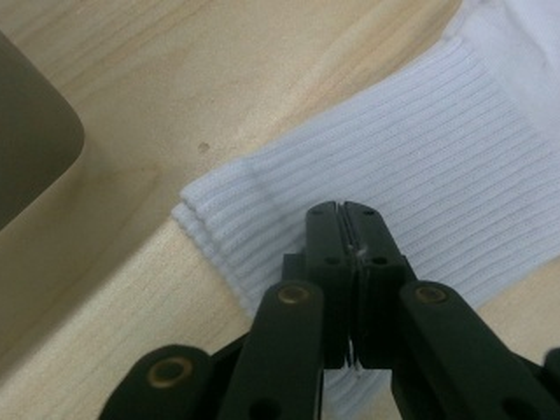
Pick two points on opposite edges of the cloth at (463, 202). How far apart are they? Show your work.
Actual span ≈ 7.8 cm
Opposite edges: (404, 69), (501, 288)
Span in the image = √((501 - 404)² + (288 - 69)²) = 240 px
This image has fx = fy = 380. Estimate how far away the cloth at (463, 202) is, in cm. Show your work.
Depth = focal length × actual span / span in the image = 380 × 7.8 / 240 = 12.3 cm
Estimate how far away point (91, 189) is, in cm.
10.9
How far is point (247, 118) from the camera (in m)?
0.117
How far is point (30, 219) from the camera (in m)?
0.106
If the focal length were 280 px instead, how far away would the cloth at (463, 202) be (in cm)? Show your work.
Depth = focal length × actual span / span in the image = 280 × 7.8 / 240 = 9.1 cm
